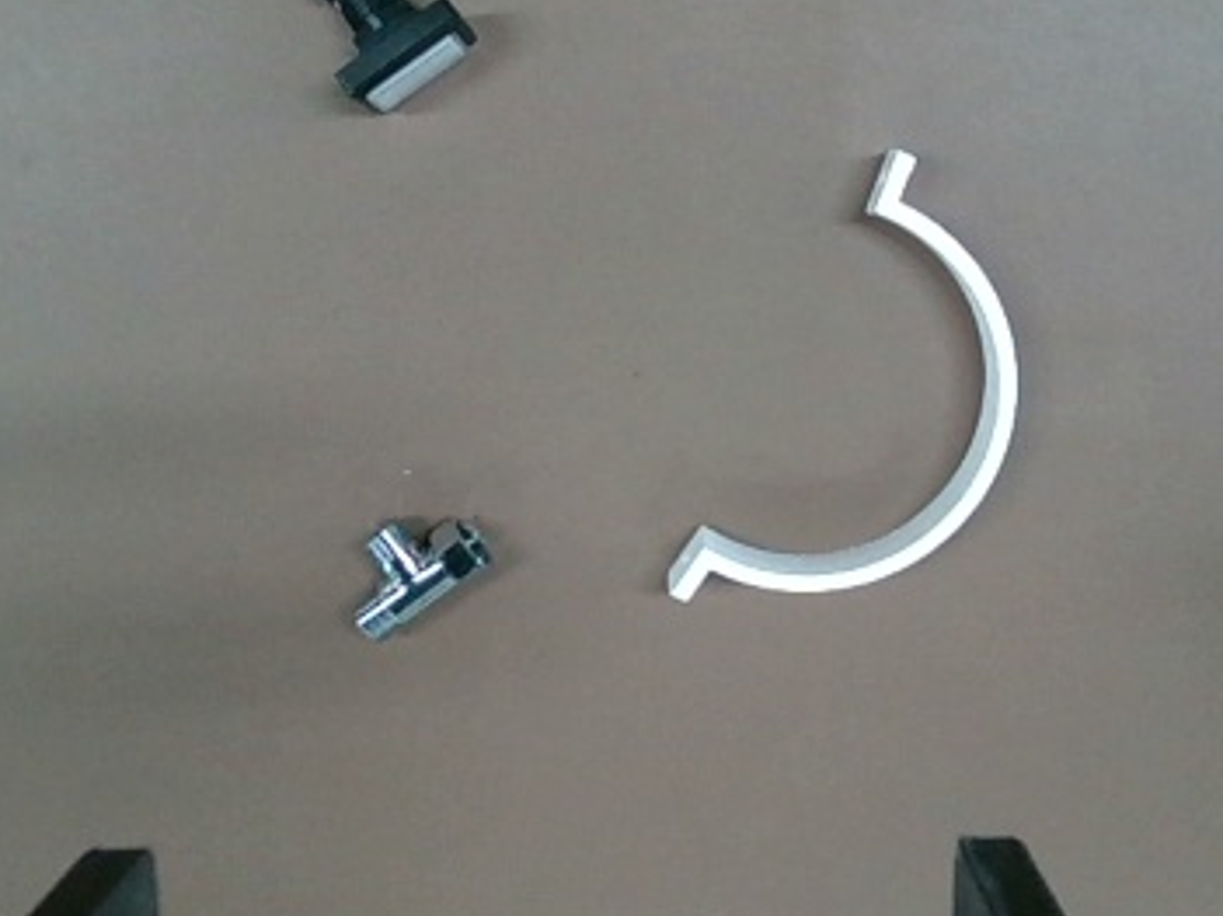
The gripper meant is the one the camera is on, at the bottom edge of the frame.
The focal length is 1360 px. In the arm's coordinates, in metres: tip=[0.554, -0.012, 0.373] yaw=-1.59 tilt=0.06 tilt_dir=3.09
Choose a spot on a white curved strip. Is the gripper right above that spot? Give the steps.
White curved strip: at (712, 555)
Spot straight below the gripper: (624, 381)
Gap right in the image ≈ 0.033 m
Gap up in the image ≈ -0.066 m
Image right, in the arm's axes = (cos(yaw), sin(yaw)) = (cos(-1.59), sin(-1.59)) = (-0.019, -1.000)
Image up, in the arm's axes = (-sin(yaw), cos(yaw)) = (1.000, -0.019)
Move = gap right × image right + gap up × image up = 0.033 × (-0.019, -1.000) + (-0.066) × (1.000, -0.019) = (-0.067, -0.032) m
New position = tip + move = (0.554, -0.012) + (-0.067, -0.032) = (0.487, -0.044) m
Distance to move = √((-0.067)² + (-0.032)²) = 0.074 m
Lined up (within 0.02 m)? 0.074 ≥ 0.02, so no
